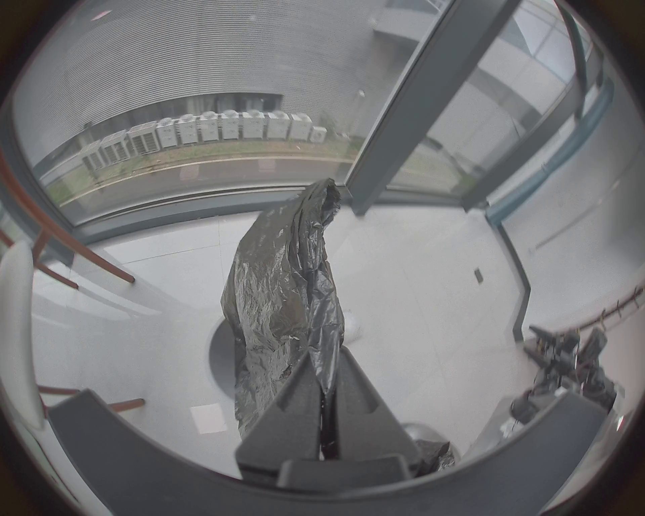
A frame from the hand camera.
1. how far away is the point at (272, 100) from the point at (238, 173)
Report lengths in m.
roughly 0.291 metres
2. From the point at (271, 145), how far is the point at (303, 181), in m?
roughly 0.233 metres
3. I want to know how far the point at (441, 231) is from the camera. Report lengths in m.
roughly 1.091 metres
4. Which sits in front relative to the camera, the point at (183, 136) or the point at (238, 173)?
the point at (183, 136)
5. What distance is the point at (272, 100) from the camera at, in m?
roughly 0.392 metres
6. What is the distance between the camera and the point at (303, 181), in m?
roughly 0.740 metres
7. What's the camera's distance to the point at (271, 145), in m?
roughly 0.531 metres
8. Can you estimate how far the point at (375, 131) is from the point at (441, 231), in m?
roughly 0.872 metres
